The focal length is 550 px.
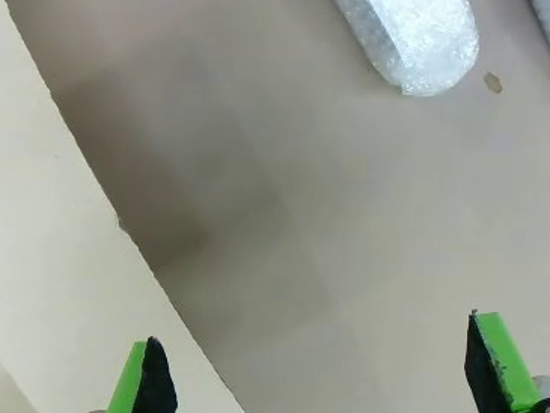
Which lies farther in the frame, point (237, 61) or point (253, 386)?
point (253, 386)

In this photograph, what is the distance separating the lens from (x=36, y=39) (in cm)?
35.1

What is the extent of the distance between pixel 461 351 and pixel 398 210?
0.432ft

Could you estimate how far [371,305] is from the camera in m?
0.40

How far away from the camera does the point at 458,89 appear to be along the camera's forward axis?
14.13 inches

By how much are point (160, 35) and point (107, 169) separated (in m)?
0.10

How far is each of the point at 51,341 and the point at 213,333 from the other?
5.64 inches

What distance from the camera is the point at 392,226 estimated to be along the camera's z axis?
0.38 meters

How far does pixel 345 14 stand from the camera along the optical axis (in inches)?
12.97

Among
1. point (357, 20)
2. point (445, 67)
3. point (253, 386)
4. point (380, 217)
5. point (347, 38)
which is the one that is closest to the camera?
point (445, 67)

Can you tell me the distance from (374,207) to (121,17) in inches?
8.67

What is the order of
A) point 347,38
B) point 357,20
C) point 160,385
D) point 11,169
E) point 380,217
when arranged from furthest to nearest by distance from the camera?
1. point 380,217
2. point 347,38
3. point 357,20
4. point 11,169
5. point 160,385

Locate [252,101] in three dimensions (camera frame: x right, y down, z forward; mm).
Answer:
(-15, -70, 362)

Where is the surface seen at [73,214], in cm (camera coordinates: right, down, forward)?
(-10.2, 0.5, 26.3)

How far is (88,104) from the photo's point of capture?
1.187ft

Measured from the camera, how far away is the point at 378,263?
0.39 m

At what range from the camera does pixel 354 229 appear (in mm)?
382

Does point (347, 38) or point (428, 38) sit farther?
point (347, 38)

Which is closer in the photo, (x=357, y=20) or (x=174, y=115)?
(x=357, y=20)

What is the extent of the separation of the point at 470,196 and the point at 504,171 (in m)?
0.03

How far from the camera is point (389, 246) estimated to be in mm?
385

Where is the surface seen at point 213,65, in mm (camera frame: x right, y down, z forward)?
(-42, -94, 356)

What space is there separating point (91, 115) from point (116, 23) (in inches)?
2.61
